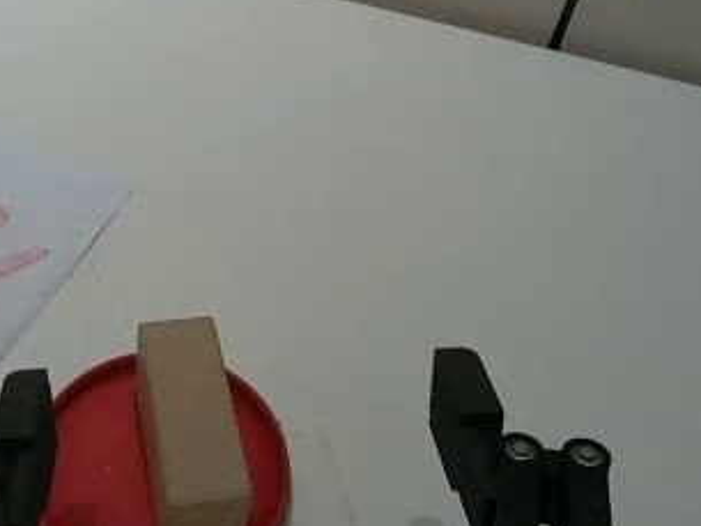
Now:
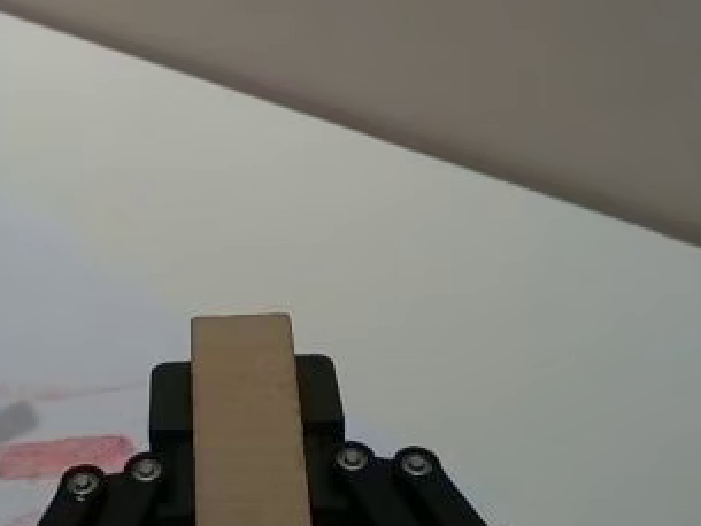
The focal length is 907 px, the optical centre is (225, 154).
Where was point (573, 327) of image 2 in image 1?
[211, 63]
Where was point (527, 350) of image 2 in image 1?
[166, 83]
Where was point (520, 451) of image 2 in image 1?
[150, 157]
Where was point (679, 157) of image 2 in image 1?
out of view
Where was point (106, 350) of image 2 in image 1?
out of view
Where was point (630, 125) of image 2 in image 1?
out of view
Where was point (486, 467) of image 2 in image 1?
[117, 172]
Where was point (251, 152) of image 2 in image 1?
out of view
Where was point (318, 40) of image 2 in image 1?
out of view
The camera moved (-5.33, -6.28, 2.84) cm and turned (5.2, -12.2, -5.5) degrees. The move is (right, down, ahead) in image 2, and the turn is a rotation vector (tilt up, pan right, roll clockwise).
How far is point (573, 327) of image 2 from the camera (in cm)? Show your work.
In image 1: (211, 63)
Lens distortion: small
Without the rotation = (211, 63) rotated by (-5.2, 12.2, 5.5) degrees = (411, 153)
Parallax in y = 153 - 327 = -174 px
Pixels from centre = 153 - 154 = -1 px
Depth = (focal length · move down - pixels from centre · move ahead) / parallax = (907 · (-6.28) - (-1) · 2.84) / (-174) = (-5695.96 - (-2.84)) / (-174) = -5693.12 / (-174) = 32.7 cm
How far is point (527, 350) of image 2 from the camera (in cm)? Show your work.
In image 1: (166, 83)
Lens distortion: small
Without the rotation = (166, 83) rotated by (-5.2, 12.2, 5.5) degrees = (363, 169)
Parallax in y = 169 - 350 = -181 px
Pixels from centre = 169 - 154 = 15 px
Depth = (focal length · move down - pixels from centre · move ahead) / parallax = (907 · (-6.28) - 15 · 2.84) / (-181) = (-5695.96 - 42.6) / (-181) = -5738.56 / (-181) = 31.7 cm
